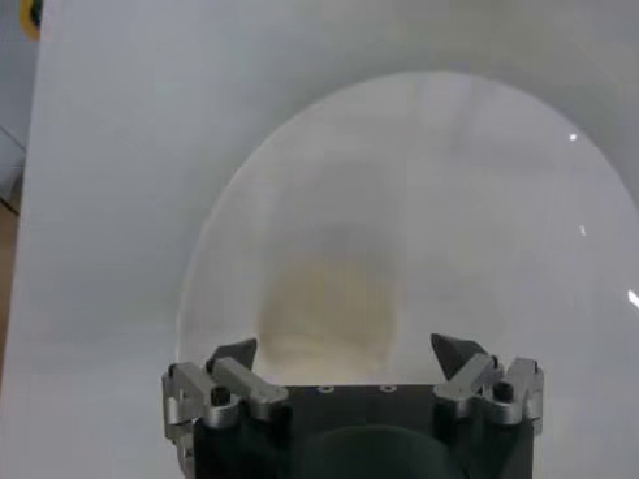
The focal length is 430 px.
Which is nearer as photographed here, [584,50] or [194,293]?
[194,293]

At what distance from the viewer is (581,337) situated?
29.2cm

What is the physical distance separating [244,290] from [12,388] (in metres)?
0.134

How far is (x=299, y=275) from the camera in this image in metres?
0.255

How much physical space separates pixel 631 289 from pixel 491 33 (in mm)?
198

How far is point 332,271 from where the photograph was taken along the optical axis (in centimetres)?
26.0

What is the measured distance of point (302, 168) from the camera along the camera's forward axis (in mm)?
243

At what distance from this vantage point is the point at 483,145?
0.881 ft

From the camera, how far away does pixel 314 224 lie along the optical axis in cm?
25.5

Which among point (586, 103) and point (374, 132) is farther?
point (586, 103)

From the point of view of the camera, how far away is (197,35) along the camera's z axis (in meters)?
0.249

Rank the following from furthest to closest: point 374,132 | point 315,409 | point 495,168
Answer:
point 495,168
point 374,132
point 315,409

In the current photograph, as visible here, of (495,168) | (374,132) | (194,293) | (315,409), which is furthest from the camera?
(495,168)

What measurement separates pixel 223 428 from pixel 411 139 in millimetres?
191

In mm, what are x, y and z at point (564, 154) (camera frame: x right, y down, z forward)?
(157, -55, 271)

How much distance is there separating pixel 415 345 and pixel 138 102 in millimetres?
221

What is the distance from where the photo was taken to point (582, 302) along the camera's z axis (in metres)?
0.291

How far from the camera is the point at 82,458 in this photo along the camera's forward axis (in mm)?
238

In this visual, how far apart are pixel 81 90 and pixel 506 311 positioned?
293 millimetres

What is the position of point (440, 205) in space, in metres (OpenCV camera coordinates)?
(0.077, -0.022, 0.273)

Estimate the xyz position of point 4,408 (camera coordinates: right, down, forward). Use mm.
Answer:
(-170, 91, 230)

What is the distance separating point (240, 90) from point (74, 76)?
8.9cm

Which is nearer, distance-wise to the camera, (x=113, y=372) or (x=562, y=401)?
(x=113, y=372)
